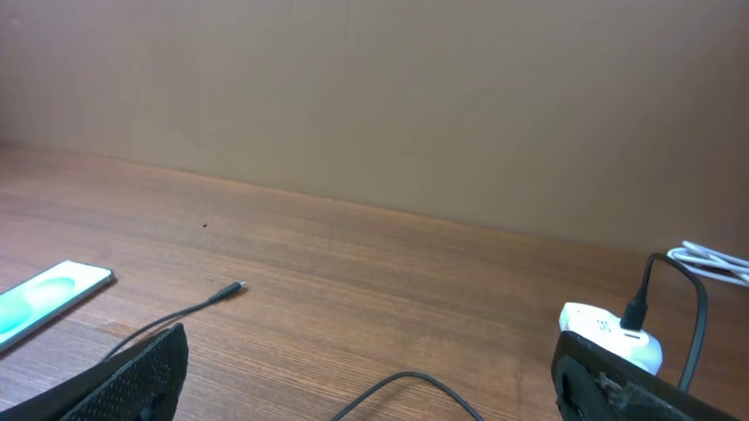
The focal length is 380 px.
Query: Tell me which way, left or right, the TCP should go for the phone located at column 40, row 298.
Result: Left.
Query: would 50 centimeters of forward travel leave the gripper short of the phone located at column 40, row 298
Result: No.
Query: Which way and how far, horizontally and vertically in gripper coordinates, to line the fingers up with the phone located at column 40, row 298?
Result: 32.7 centimeters to the left; 16.3 centimeters down.
